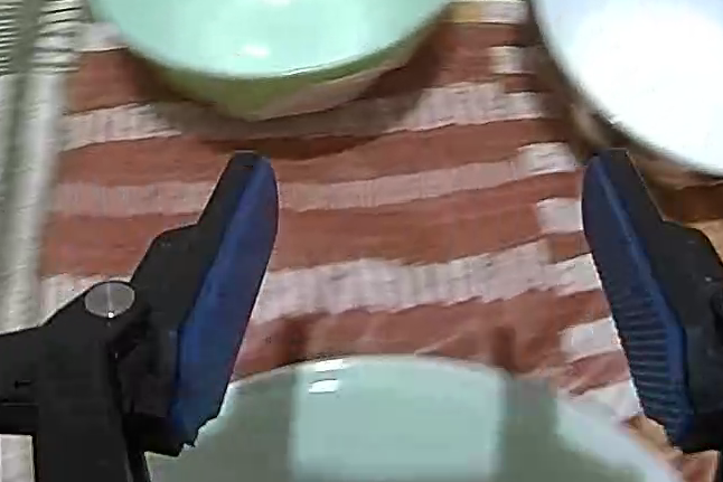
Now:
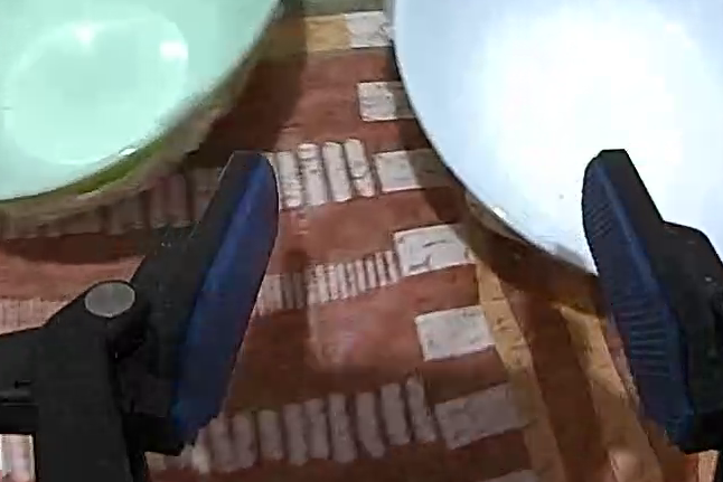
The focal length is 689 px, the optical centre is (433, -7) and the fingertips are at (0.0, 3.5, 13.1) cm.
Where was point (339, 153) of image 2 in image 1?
[482, 90]
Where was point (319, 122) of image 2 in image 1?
[467, 69]
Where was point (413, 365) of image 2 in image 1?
[534, 235]
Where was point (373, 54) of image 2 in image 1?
[504, 28]
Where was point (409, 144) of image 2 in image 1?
[533, 89]
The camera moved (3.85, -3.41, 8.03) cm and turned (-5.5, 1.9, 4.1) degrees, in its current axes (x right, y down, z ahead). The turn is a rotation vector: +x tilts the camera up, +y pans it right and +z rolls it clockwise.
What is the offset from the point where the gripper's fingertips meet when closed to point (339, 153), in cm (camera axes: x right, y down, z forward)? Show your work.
In image 1: (482, 90)
Lens distortion: small
Corrected for the turn = (482, 90) rotated by (5.5, -1.9, -4.1) degrees = (463, 20)
Shift in y = 20 - 153 = -133 px
Pixels from centre = 20 - (-7) = 27 px
Depth = (focal length * move down - pixels from centre * move ahead) / shift = (689 * (-3.41) - 27 * 8.03) / (-133) = (-2349.49 - 216.81) / (-133) = -2566.3 / (-133) = 19.3 cm
Right of the camera = (x - centre x) * depth / focal length = (339 - 433) * 19.3 / 689 = -2.6 cm
Down from the camera = (y - centre y) * depth / focal length = (153 - (-7)) * 19.3 / 689 = 4.5 cm
From the fingertips = (right, down, depth) - fingertips = (-2.6, 4.5, 19.3) - (0.0, 3.5, 13.1) = (-2.6, 1.0, 6.2) cm
Between the fingers? no
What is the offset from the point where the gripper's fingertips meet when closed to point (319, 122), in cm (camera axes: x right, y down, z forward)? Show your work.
In image 1: (467, 69)
Lens distortion: small
Corrected for the turn = (467, 69) rotated by (5.5, -1.9, -4.1) degrees = (447, 1)
Shift in x = 447 - 319 = 128 px
Pixels from centre = 447 - 433 = 14 px
Depth = (focal length * move right - pixels from centre * move ahead) / shift = (689 * 3.85 - 14 * 8.03) / 128 = (2652.65 - 112.42) / 128 = 2540.23 / 128 = 19.8 cm
Right of the camera: about -3.4 cm
Down from the camera: about 3.8 cm
From the fingertips = (right, down, depth) - fingertips = (-3.4, 3.8, 19.8) - (0.0, 3.5, 13.1) = (-3.4, 0.3, 6.7) cm
Between the fingers? no
